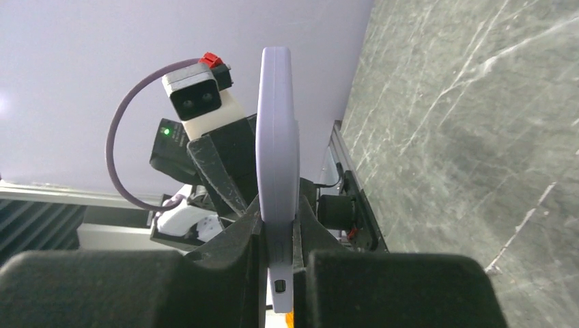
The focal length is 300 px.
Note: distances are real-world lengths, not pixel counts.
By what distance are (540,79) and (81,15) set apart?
76.9cm

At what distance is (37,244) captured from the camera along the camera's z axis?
8.882ft

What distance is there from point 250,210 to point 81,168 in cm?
88.2

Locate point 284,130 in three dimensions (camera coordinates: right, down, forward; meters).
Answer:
(-0.003, -0.011, 0.097)

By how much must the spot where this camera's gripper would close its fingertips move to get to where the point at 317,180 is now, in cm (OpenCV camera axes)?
(7.1, 3.4, 72.1)

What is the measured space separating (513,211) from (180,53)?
0.662 meters

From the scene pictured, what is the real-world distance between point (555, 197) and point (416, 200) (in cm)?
16.9

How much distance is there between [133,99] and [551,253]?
78.0 centimetres

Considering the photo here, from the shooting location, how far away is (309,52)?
26.25 inches

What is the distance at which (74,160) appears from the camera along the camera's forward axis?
782 mm

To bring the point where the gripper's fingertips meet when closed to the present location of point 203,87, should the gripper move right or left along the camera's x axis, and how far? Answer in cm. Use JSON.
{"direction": "left", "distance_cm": 7.3}

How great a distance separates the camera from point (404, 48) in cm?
43.1

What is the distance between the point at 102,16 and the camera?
605mm

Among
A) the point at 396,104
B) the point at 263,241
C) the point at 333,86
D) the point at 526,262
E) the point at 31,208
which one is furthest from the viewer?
the point at 31,208

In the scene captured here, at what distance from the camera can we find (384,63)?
499 millimetres

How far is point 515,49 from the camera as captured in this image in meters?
0.236

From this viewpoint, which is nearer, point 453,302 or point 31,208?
point 453,302

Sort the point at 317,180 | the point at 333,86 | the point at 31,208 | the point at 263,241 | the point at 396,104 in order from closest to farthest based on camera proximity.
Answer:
1. the point at 263,241
2. the point at 396,104
3. the point at 333,86
4. the point at 317,180
5. the point at 31,208

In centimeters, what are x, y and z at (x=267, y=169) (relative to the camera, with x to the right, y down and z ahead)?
(-0.9, 0.2, 9.8)

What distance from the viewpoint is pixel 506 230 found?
0.227 m

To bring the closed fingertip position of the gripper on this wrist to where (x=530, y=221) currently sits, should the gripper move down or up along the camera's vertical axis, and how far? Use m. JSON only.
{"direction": "down", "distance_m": 0.023}

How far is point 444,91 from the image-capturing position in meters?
0.323

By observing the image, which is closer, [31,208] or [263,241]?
[263,241]

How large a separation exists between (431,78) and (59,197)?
94.9 centimetres

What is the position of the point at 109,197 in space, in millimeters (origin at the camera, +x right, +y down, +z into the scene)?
(-524, 98, 832)

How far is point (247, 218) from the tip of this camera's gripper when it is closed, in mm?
44
